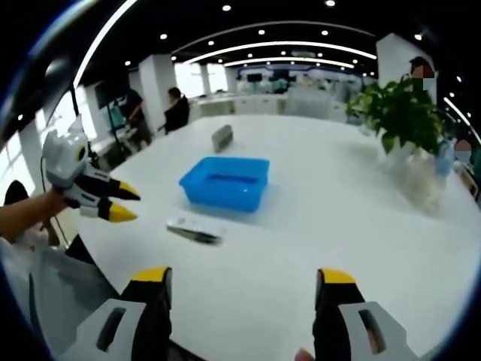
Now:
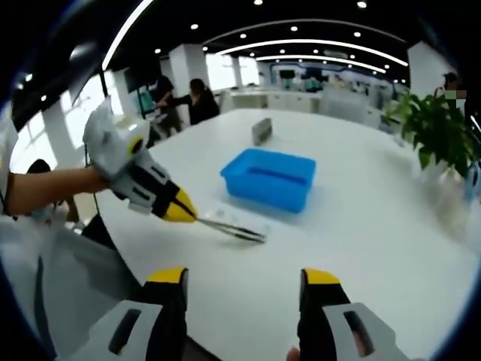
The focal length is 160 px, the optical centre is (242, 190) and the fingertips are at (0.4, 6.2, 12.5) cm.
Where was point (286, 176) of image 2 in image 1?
[243, 179]
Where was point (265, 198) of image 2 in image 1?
[221, 201]
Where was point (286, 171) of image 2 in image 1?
[242, 174]
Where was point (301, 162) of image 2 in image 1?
[254, 164]
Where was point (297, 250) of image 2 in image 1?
[254, 246]
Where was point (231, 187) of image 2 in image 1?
[191, 195]
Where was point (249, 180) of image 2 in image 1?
[207, 186]
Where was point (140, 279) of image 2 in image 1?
[119, 289]
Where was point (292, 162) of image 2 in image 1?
[247, 165]
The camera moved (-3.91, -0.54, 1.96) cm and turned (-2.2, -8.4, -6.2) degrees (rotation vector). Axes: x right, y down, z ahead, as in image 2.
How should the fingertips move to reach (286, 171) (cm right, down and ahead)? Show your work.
In image 1: (242, 174)
Lens distortion: too large to triangulate
Depth by eye ≈ 35.2 cm
Right of the camera ≈ 10.0 cm
Down from the camera ≈ -4.5 cm
Offset = (right, down, depth) - fingertips = (10.0, -4.5, 35.2) - (0.4, 6.2, 12.5) = (9.6, -10.7, 22.7) cm
Would closing now pinch that exact spot? no
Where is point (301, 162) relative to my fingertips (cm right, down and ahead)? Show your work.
In image 1: (254, 164)
Lens distortion: too large to triangulate
Depth by eye ≈ 32.6 cm
Right of the camera ≈ 12.6 cm
Down from the camera ≈ -6.0 cm
Offset = (right, down, depth) - fingertips = (12.6, -6.0, 32.6) - (0.4, 6.2, 12.5) = (12.2, -12.2, 20.1) cm
Would closing now pinch that exact spot? no
